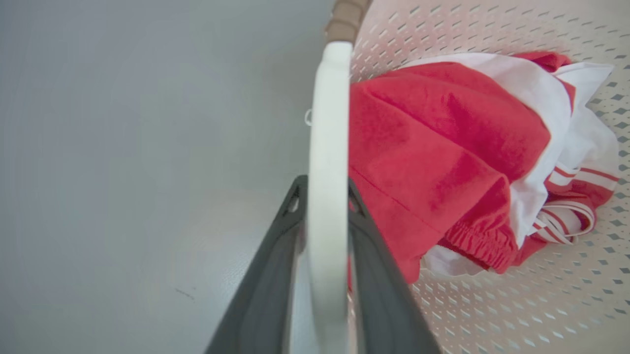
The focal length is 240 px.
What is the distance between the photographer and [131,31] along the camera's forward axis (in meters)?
0.200

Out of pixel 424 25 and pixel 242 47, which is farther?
pixel 242 47

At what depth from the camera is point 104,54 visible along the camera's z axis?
201 millimetres

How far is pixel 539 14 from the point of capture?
0.423 ft

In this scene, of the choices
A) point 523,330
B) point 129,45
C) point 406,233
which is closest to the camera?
point 406,233

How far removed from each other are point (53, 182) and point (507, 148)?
13.97 inches

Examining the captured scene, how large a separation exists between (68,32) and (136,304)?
256 millimetres

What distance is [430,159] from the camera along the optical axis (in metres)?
0.131

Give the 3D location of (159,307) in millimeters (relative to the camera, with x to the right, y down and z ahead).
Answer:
(-147, 131, 222)

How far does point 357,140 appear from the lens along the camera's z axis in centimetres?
13.2

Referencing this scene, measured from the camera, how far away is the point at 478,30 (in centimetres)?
13.8

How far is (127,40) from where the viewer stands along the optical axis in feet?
0.658

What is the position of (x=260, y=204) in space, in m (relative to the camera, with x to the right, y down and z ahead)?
(-0.050, 0.032, 0.221)

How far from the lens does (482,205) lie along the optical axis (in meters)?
0.138

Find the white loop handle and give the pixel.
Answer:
(329, 112)

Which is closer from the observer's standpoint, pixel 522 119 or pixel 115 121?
pixel 522 119

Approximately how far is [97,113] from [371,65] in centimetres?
23.2

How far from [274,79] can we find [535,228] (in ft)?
0.793
